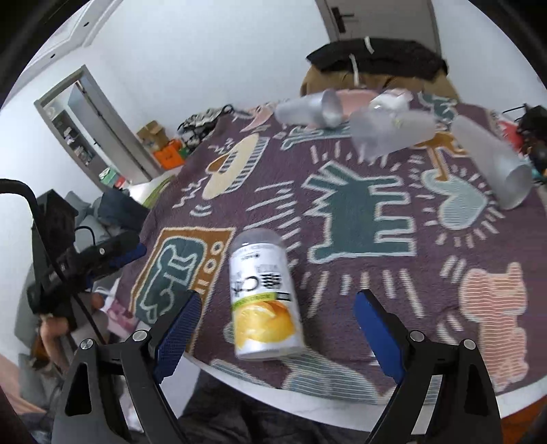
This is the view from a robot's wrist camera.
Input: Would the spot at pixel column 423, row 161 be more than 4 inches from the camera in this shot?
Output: Yep
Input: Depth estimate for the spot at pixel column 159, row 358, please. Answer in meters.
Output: 0.063
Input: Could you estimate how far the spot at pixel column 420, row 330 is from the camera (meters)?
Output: 0.155
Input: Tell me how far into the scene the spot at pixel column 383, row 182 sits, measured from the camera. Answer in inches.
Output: 10.7
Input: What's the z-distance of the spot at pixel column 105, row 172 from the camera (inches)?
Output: 103.0
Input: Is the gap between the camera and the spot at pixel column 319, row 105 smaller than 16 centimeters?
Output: Nope
